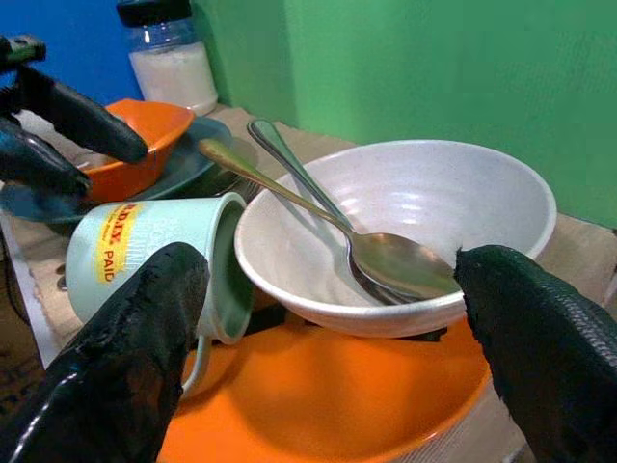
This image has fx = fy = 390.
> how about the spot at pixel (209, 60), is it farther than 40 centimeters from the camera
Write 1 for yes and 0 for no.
1
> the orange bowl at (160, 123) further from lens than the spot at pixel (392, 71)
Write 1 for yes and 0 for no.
1
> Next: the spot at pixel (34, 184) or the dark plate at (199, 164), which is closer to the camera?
the spot at pixel (34, 184)
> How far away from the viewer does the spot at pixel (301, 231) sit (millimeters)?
249 millimeters
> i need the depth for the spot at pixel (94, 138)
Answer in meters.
0.209 meters
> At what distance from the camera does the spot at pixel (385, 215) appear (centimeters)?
25.1 centimeters
